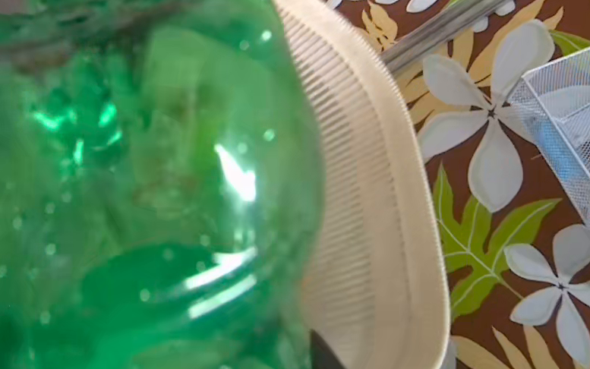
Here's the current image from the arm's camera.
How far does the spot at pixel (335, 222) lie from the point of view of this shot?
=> about 41.8cm
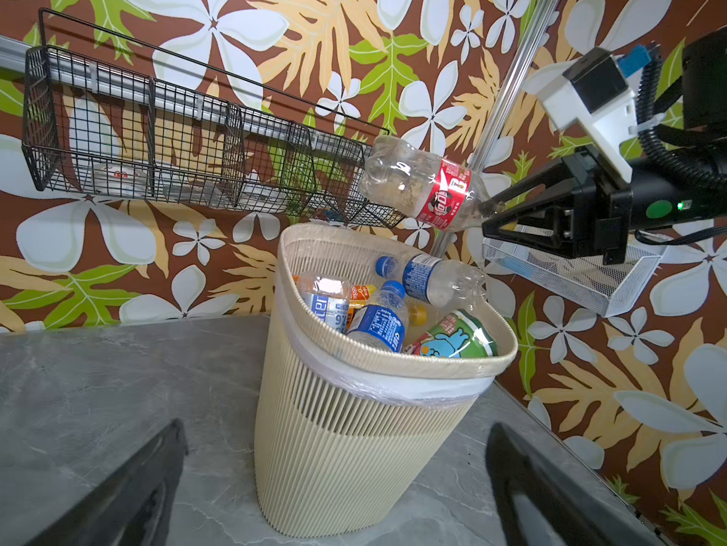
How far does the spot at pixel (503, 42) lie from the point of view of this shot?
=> about 77.0cm
